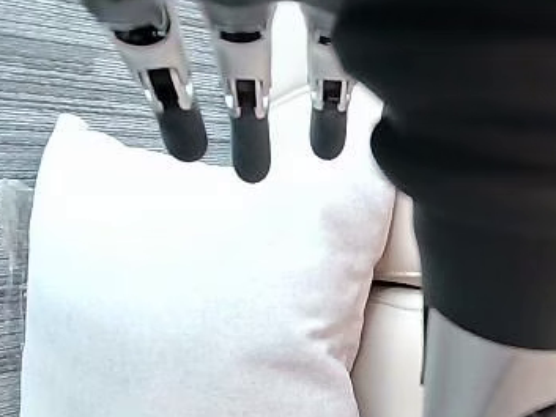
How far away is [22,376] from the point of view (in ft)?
1.649

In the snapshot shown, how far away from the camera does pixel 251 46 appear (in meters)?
0.150

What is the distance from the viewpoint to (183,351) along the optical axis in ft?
1.241

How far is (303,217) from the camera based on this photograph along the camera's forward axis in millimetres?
375

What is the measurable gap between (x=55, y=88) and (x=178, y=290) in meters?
0.320

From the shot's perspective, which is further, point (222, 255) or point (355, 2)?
point (222, 255)

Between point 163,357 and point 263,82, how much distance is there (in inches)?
11.32

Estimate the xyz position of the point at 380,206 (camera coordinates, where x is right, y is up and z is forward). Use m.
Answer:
(0.082, 0.002, 0.378)

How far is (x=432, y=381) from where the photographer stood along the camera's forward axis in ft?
0.249

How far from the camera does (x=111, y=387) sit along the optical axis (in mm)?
414

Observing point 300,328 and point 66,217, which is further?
point 66,217

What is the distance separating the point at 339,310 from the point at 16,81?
1.440ft

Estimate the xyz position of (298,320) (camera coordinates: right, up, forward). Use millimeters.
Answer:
(16, -85, 358)

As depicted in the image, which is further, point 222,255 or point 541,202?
point 222,255

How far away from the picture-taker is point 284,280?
0.367 meters

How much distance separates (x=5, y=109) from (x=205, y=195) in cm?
28.3

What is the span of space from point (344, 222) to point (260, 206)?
0.228ft

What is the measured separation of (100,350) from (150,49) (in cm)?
35.0

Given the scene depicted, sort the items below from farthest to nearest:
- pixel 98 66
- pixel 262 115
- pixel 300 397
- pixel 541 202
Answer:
pixel 98 66 → pixel 300 397 → pixel 262 115 → pixel 541 202

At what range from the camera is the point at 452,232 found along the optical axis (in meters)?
0.062

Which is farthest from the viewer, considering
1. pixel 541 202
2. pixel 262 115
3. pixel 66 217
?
pixel 66 217

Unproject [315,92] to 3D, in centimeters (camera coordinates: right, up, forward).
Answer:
(1.3, 4.0, 16.7)

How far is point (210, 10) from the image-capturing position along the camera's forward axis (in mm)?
125
